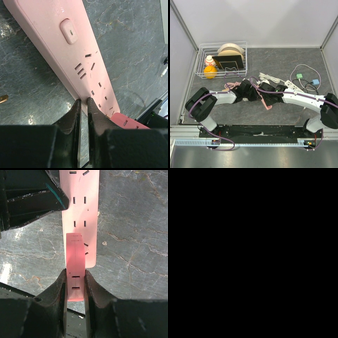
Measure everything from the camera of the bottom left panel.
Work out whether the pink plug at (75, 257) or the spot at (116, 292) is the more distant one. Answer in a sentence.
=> Of the pair the pink plug at (75, 257) and the spot at (116, 292), the one farther out is the spot at (116, 292).
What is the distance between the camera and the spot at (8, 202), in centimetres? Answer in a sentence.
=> From the viewpoint of this photo, the spot at (8, 202) is 10.1 cm away.
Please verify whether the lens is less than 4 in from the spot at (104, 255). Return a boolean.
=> False
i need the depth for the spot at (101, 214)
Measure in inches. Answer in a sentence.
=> The distance from the camera to the spot at (101, 214) is 7.7 in.
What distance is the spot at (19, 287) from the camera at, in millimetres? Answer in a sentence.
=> Seen from the camera, the spot at (19, 287) lies at a depth of 243 mm.
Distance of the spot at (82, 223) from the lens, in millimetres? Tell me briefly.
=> The spot at (82, 223) is at a depth of 171 mm.
